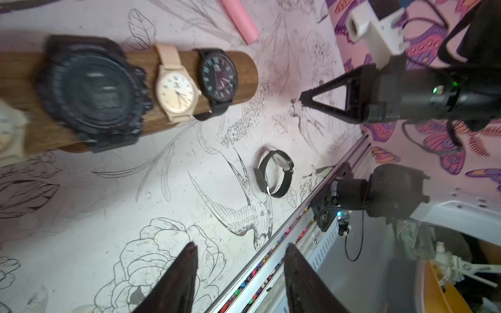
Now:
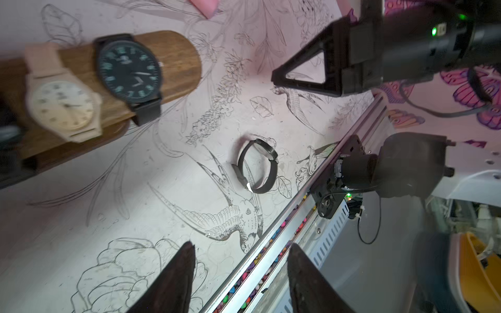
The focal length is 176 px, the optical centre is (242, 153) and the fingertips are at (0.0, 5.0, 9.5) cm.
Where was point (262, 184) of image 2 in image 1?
[275, 191]
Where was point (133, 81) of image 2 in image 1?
[219, 84]
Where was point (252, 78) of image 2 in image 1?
[274, 98]
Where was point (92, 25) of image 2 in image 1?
[164, 31]
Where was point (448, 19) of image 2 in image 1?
[445, 83]
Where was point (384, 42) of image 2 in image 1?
[402, 90]
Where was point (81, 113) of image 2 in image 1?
[184, 101]
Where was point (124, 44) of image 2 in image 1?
[218, 56]
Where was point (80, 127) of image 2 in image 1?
[180, 112]
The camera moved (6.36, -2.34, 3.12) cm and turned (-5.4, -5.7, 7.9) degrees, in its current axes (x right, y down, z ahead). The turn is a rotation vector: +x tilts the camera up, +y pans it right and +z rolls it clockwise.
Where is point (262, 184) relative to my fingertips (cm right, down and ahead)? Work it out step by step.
Match in image 1: (275, 191)
Lens distortion: small
With the camera's turn undone = (275, 191) rotated by (5.4, 5.7, -7.9) degrees = (297, 169)
Disparity in x = 297 - 262 = 35 px
Pixels from centre = 297 - 242 = 55 px
Depth = (focal length * move right - pixels from centre * move ahead) / disparity = (176 * 6.36 - 55 * 3.12) / 35 = (1119.36 - 171.6) / 35 = 947.76 / 35 = 27.1 cm
Right of the camera: about 3.1 cm
Down from the camera: about 4.5 cm
From the fingertips = (right, down, depth) - fingertips = (3.1, 4.5, 27.1) - (0.0, 5.0, 9.5) = (3.1, -0.5, 17.6) cm
Between the fingers? no
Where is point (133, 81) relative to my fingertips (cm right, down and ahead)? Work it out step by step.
Match in image 1: (219, 84)
Lens distortion: small
With the camera's turn undone = (219, 84) rotated by (5.4, 5.7, -7.9) degrees = (225, 68)
Disparity in x = 225 - 133 = 92 px
Pixels from centre = 225 - 242 = -17 px
Depth = (focal length * move right - pixels from centre * move ahead) / disparity = (176 * 6.36 - (-17) * 3.12) / 92 = (1119.36 - (-53.04)) / 92 = 1172.4 / 92 = 12.7 cm
Right of the camera: about -7.9 cm
Down from the camera: about -4.9 cm
From the fingertips = (right, down, depth) - fingertips = (-7.9, -4.9, 12.7) - (0.0, 5.0, 9.5) = (-7.9, -9.9, 3.2) cm
Between the fingers? no
